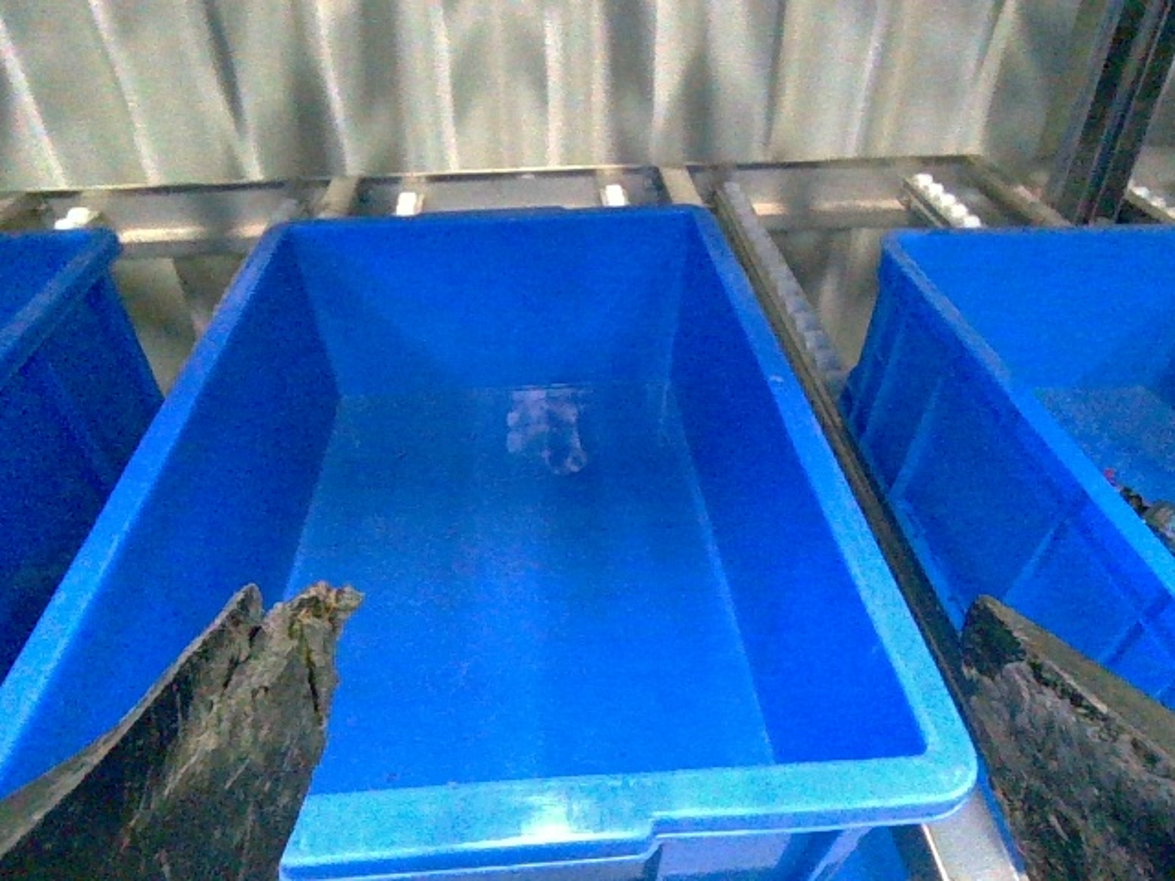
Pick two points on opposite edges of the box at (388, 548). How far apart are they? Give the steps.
Actual size ≈ 36.4 cm
Opposite edges: (75, 560), (870, 531)
Size in pixels = sqrt((870 - 75)^2 + (560 - 531)^2) = 796 px
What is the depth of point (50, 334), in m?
0.505
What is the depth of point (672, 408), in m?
0.696
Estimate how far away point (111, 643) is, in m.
0.312
